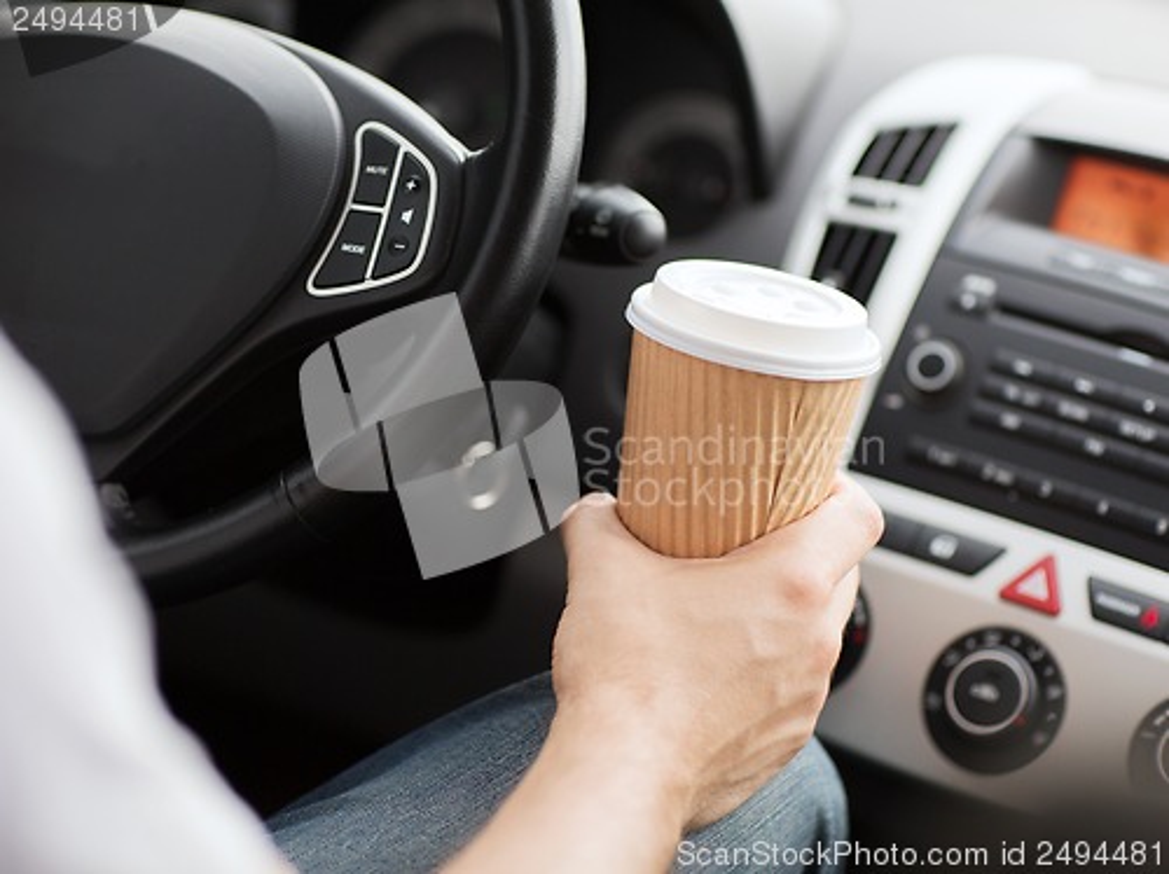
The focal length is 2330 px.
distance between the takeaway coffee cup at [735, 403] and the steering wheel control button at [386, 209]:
20.6 centimeters
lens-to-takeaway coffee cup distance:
82.3 centimeters
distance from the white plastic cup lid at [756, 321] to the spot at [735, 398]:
3.0 centimeters
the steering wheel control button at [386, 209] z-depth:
95.6 centimeters
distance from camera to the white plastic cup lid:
81.0 centimeters
